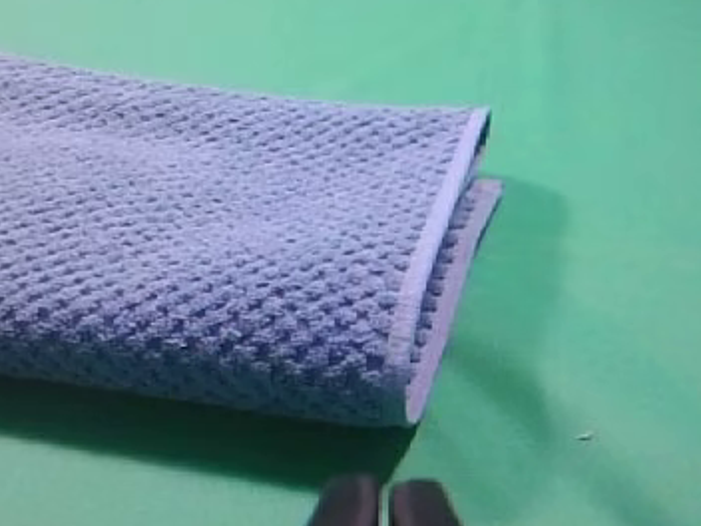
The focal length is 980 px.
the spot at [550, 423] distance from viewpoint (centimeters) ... 31.4
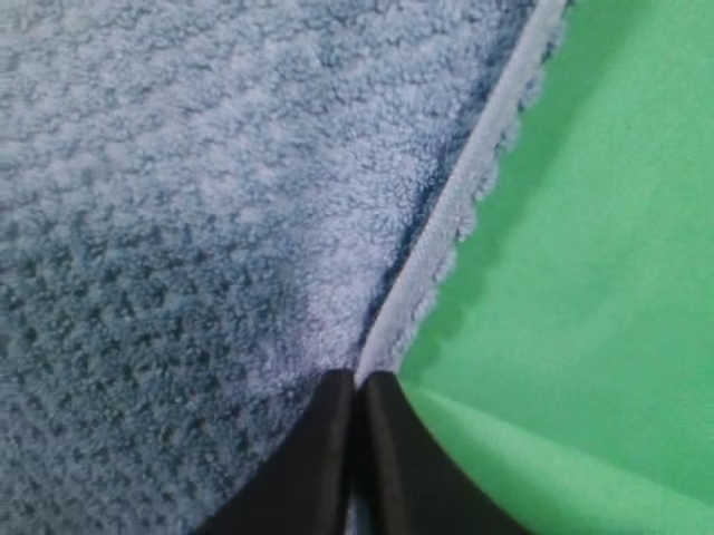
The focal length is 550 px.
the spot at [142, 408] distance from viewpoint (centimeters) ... 13.2
